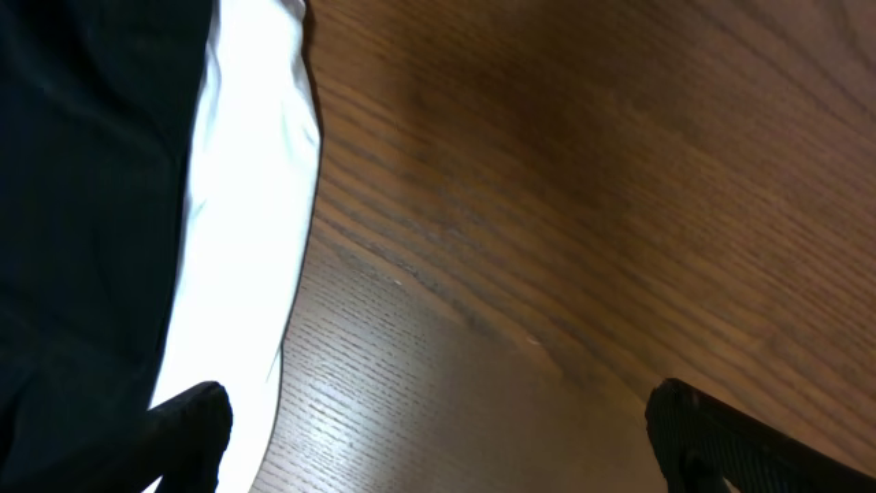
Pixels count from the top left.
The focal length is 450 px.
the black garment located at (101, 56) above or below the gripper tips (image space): Above.
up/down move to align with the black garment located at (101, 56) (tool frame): 6.2 centimetres up.
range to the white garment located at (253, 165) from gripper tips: 17.2 centimetres.
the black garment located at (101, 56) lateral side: Left.
